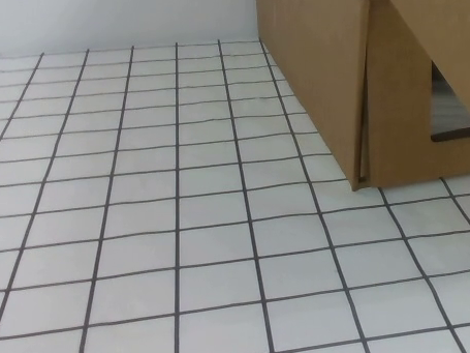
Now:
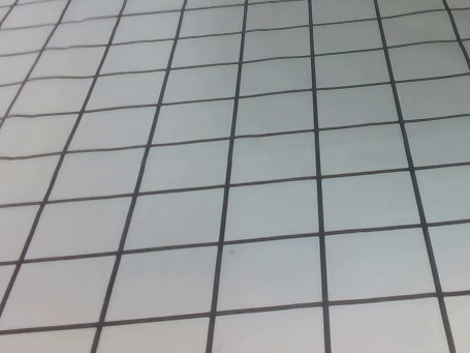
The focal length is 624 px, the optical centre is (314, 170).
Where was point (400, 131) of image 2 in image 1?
[262, 312]
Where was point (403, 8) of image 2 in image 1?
[267, 180]
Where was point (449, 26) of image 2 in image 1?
[311, 199]
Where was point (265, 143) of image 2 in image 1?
[122, 331]
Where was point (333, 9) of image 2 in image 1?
[200, 181]
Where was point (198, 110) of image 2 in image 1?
[51, 295]
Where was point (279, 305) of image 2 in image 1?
out of view
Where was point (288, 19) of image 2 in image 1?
[155, 191]
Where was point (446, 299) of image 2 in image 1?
out of view
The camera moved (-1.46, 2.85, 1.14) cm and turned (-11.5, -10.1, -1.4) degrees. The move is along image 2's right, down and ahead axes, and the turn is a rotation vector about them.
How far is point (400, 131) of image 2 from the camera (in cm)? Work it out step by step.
Match in image 1: (262, 312)
Lens distortion: small
Without the rotation = (262, 312) rotated by (11.5, 10.1, 1.4) degrees = (371, 184)
Disparity in y = 184 − 131 = 53 px
Pixels from centre = 184 − 170 = 14 px
Depth = (focal length × move down − pixels from centre × move ahead) / disparity = (624 × 2.85 − 14 × 1.14) / 53 = (1778.4 − 15.96) / 53 = 1762.44 / 53 = 33.3 cm
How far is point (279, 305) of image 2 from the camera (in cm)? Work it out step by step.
Match in image 1: out of view, so can't triangulate
Estimated depth ≈ 26.3 cm
